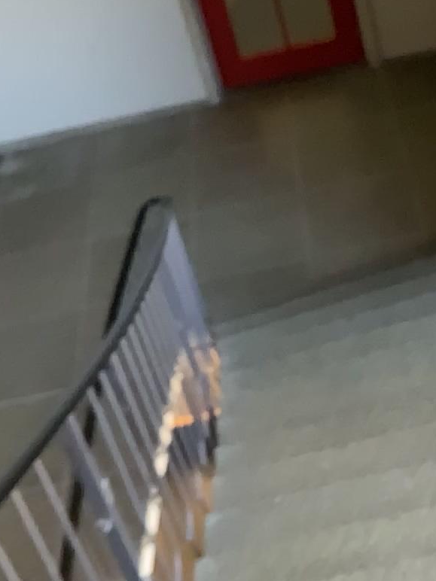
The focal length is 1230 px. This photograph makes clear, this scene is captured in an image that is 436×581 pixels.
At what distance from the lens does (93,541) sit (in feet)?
8.91

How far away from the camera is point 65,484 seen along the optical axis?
2.76 m

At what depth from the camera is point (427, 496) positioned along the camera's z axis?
3.82 meters

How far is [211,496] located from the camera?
419 centimetres

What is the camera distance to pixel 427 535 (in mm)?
3556
